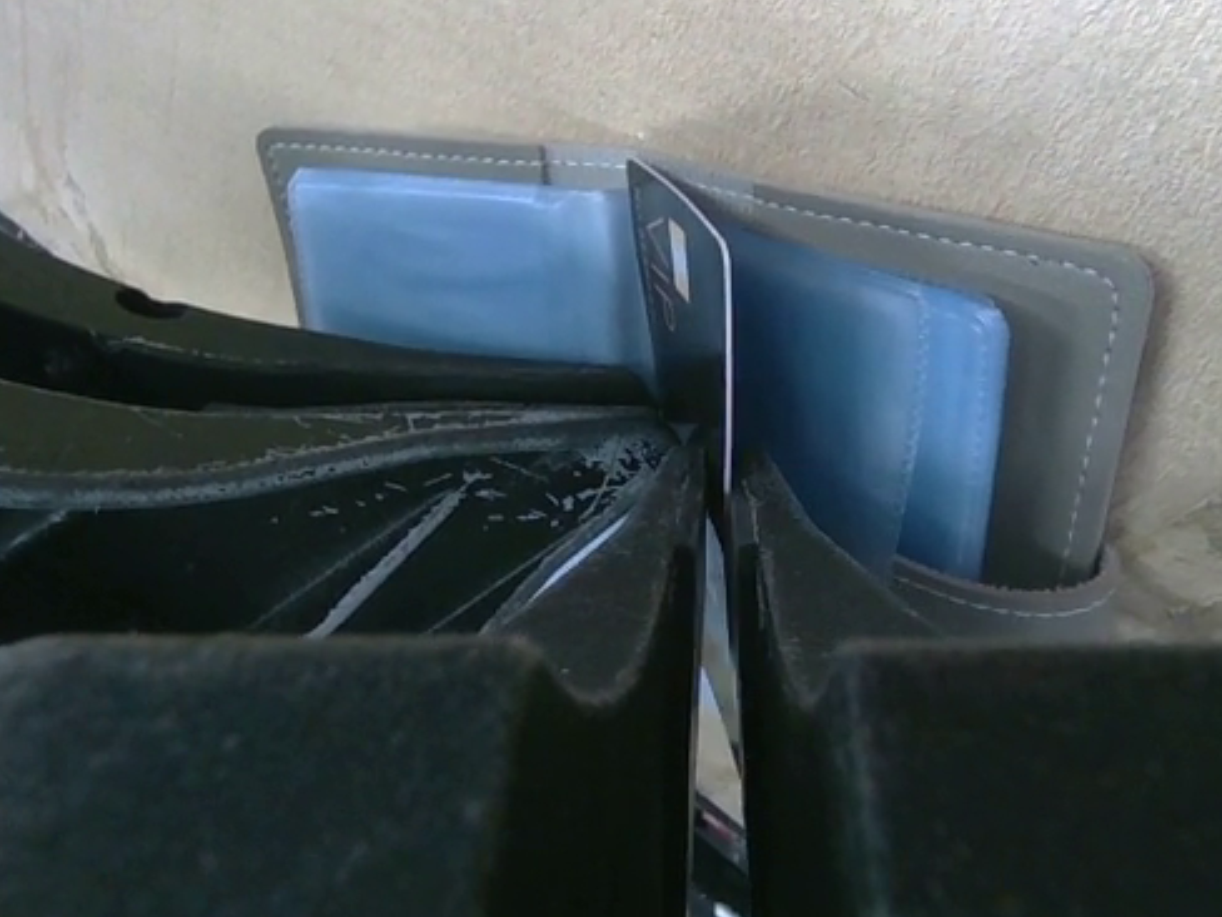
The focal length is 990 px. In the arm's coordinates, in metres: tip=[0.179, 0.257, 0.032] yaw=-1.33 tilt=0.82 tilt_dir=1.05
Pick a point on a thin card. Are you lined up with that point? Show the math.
Thin card: at (684, 259)
Going straight down, the gripper lands at: (796, 420)
Offset right in the image: about -0.009 m
Offset up in the image: about 0.030 m
Image right, in the arm's axes = (cos(yaw), sin(yaw)) = (cos(-1.33), sin(-1.33)) = (0.238, -0.971)
Image up, in the arm's axes = (-sin(yaw), cos(yaw)) = (0.971, 0.238)
Move = offset right * image right + offset up * image up = -0.009 * (0.238, -0.971) + 0.030 * (0.971, 0.238) = (0.027, 0.016) m
New position = tip + move = (0.179, 0.257) + (0.027, 0.016) = (0.206, 0.273) m
Length of the move = sqrt(0.027^2 + 0.016^2) = 0.031 m
Lined up (within 0.02 m)? 0.031 >= 0.02, so no
